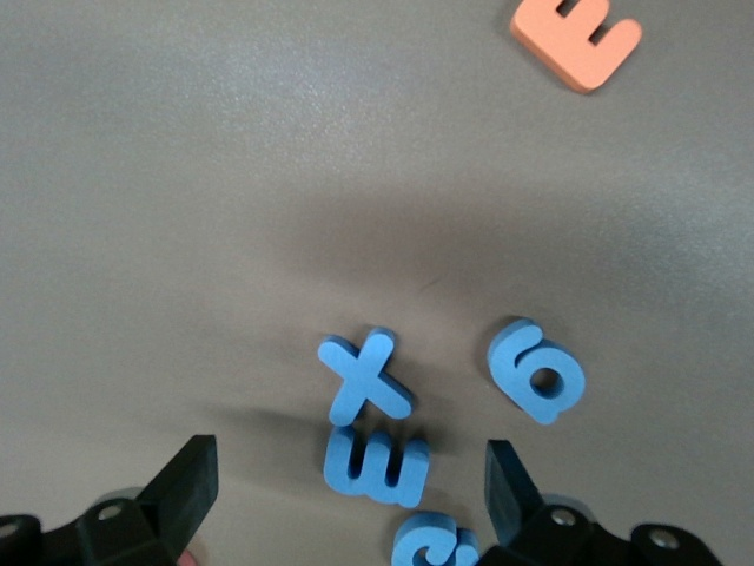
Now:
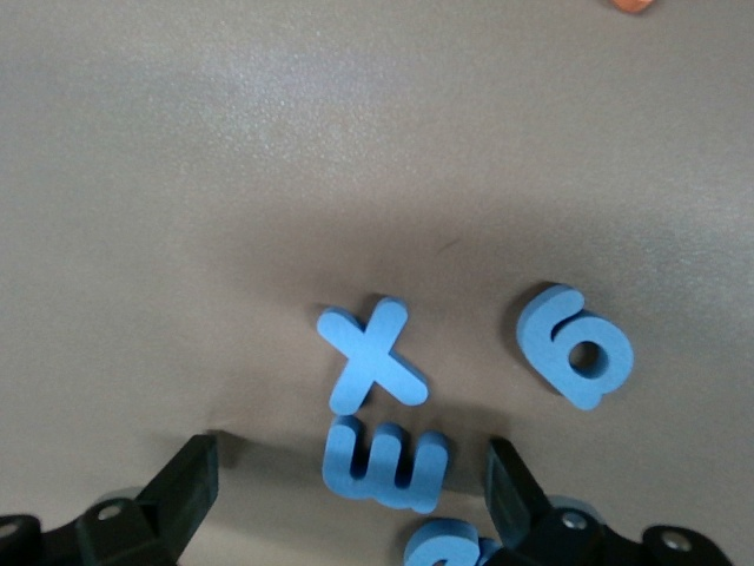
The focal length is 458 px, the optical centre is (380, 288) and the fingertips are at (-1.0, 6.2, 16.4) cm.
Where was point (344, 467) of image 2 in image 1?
[342, 469]
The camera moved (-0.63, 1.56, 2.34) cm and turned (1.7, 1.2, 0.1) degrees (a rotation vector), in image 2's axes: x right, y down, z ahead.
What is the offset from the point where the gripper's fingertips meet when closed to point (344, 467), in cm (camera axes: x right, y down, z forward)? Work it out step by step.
Same point in image 1: (342, 469)
Lens distortion: small
Corrected for the turn = (342, 469) rotated by (-1.7, -1.2, -0.1) degrees = (332, 485)
Parallax in y = 485 − 467 = 18 px
Pixels from centre = 485 − 288 = 197 px
Depth = (focal length × move down − pixels from centre × move ahead) / parallax = (458 × 1.56 − 197 × 2.34) / 18 = (714.48 − 460.98) / 18 = 253.5 / 18 = 14.1 cm
Right of the camera = (x − centre x) × depth / focal length = (344 − 380) × 14.1 / 458 = -1.1 cm
Down from the camera = (y − centre y) × depth / focal length = (467 − 288) × 14.1 / 458 = 5.5 cm
Offset = (right, down, depth) − fingertips = (-1.1, 5.5, 14.1) − (-1.0, 6.2, 16.4) = (-0.1, -0.7, -2.3) cm
Between the fingers? yes
